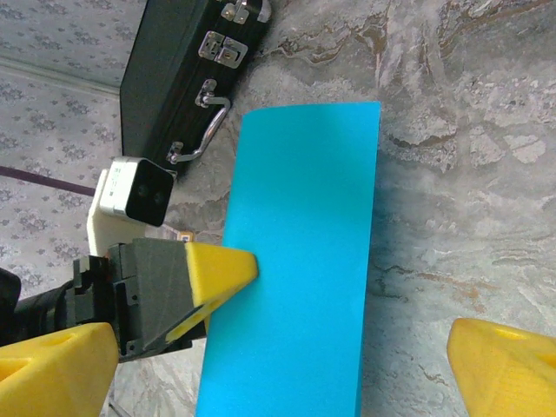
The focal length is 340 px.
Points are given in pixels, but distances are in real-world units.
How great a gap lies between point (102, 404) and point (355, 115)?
17.3 cm

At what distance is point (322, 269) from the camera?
0.183 metres

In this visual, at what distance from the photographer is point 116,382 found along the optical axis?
0.685m

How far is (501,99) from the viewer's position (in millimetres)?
157

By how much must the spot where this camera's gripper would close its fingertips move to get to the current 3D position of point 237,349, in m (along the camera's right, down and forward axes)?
(-0.024, 0.044, 0.096)

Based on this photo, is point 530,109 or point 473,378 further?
point 530,109

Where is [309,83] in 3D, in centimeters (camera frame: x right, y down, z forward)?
(2.4, -9.9, 26.9)

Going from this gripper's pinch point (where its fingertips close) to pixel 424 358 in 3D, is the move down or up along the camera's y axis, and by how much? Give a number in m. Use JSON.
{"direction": "down", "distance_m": 0.043}

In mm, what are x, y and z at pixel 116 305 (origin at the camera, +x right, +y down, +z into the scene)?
(-90, 53, 187)

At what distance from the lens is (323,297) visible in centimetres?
17.8

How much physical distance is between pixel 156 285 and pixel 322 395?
0.332ft

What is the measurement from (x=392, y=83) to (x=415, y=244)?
9.8 centimetres

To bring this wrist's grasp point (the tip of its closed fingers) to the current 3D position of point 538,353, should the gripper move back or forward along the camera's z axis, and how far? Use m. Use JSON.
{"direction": "back", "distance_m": 0.023}

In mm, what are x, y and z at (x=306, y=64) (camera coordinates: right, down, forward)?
(22, -117, 274)

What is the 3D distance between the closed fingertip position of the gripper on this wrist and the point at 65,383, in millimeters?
52

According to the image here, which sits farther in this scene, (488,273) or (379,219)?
(379,219)

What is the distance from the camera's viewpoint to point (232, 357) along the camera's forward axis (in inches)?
7.48

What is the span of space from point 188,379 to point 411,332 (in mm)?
322

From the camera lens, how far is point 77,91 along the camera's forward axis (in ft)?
2.680

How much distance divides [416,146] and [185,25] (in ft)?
0.787

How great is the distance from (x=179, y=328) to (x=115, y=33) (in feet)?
2.369

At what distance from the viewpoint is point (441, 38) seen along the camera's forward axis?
182 millimetres

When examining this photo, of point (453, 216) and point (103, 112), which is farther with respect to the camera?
point (103, 112)

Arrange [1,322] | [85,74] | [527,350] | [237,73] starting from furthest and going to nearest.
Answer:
[85,74] > [237,73] > [1,322] > [527,350]

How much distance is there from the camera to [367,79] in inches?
8.75

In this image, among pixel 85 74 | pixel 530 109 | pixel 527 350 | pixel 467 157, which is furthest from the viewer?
pixel 85 74

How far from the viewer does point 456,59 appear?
6.90 inches
